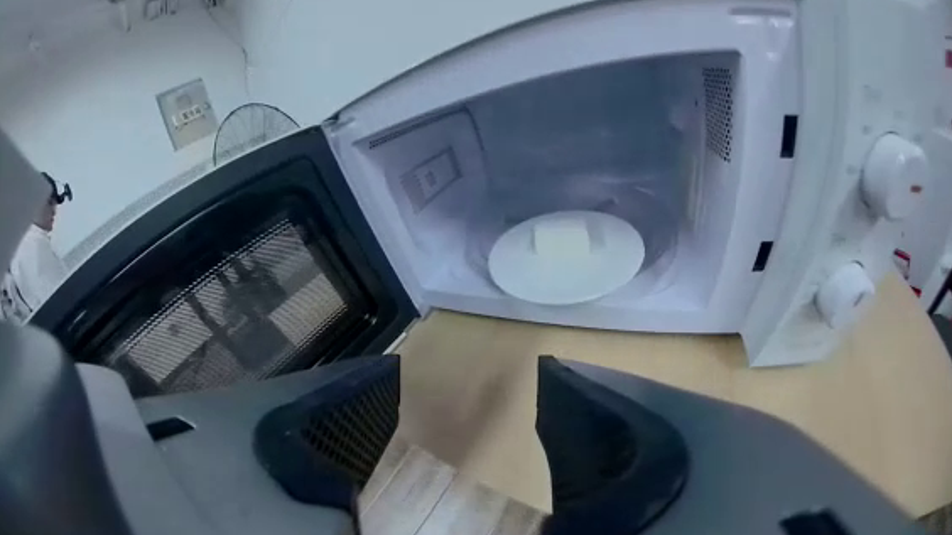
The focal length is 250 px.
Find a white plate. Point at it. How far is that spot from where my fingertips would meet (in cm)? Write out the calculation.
Where the fingertips would meet: pixel (453, 352), depth ≈ 10.7 cm
White plate: pixel (567, 259), depth ≈ 23.6 cm
Forward = object depth - fingertip depth = 23.6 - 10.7 = 12.9 cm
Right of the fingertips ≈ 10.2 cm
Down from the fingertips ≈ -2.8 cm
Distance = √(forward² + right² + down²) = √(12.9² + 10.2² + (-2.8)²) = 16.7 cm
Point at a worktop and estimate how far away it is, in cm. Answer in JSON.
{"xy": [650, 367], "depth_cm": 17.6}
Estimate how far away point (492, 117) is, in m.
0.393
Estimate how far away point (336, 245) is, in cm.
21.6
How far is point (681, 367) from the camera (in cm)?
16.3
